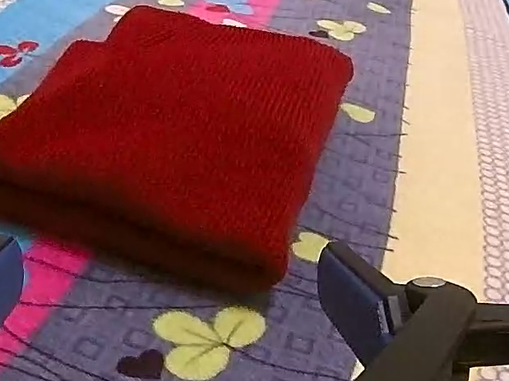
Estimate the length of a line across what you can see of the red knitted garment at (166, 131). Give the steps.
Physical size: about 23.7 cm
Edge pixels: (38, 88), (312, 181)
Size in the image = sqrt((312 - 38)^2 + (181 - 88)^2) = 289 px
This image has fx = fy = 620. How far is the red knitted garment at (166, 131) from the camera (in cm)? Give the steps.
Depth = focal length * physical size / size in the image = 620 * 23.7 / 289 = 50.8 cm
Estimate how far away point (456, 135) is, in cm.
65.0
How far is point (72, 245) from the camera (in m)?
0.47
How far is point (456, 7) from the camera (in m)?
1.00
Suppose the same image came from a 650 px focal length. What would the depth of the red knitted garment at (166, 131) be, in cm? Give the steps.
Depth = focal length * physical size / size in the image = 650 * 23.7 / 289 = 53.3 cm
